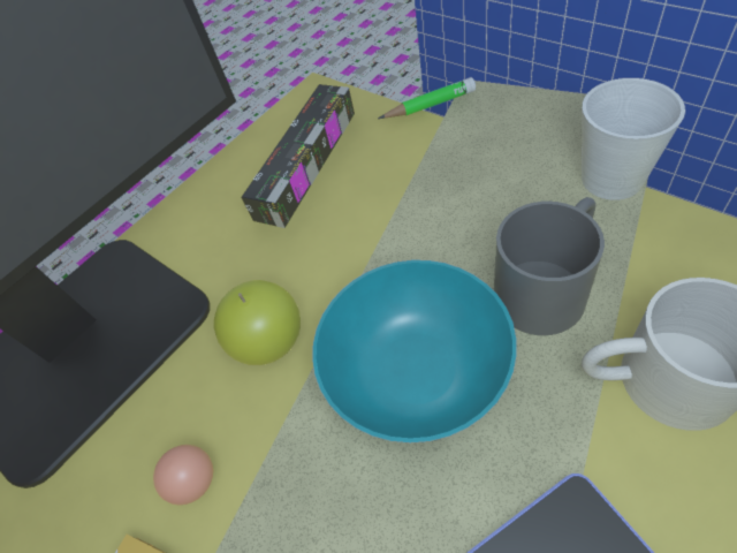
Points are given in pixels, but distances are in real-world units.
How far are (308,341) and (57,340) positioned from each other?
0.234 meters

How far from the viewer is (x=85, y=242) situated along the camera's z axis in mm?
1988

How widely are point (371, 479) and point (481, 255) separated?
0.224 metres

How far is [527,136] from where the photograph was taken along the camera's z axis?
57.6 cm

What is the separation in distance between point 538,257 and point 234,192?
340 millimetres

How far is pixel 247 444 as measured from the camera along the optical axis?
428mm

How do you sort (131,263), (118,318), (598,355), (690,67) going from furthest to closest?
1. (690,67)
2. (131,263)
3. (118,318)
4. (598,355)

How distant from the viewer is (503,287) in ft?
1.372

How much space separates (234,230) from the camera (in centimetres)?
56.9

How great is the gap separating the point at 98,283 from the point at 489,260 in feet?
1.288

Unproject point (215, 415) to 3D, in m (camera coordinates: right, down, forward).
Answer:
(-0.129, 0.117, 0.447)

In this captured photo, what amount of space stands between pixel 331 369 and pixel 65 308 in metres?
0.259

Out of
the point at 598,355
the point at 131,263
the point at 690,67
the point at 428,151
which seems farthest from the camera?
the point at 690,67

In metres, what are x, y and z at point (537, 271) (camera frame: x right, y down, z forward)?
(0.150, -0.005, 0.470)

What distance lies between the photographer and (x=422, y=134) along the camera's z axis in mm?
609

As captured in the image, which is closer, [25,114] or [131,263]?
[25,114]

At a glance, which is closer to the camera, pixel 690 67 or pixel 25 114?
pixel 25 114

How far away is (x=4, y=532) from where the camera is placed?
1.371ft

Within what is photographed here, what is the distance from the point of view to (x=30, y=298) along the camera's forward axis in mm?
452

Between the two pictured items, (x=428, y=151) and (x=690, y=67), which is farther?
(x=690, y=67)

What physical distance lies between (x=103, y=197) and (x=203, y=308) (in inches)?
5.11

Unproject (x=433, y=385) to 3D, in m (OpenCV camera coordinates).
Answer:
(0.052, 0.087, 0.424)

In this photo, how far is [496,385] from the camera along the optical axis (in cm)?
38.3
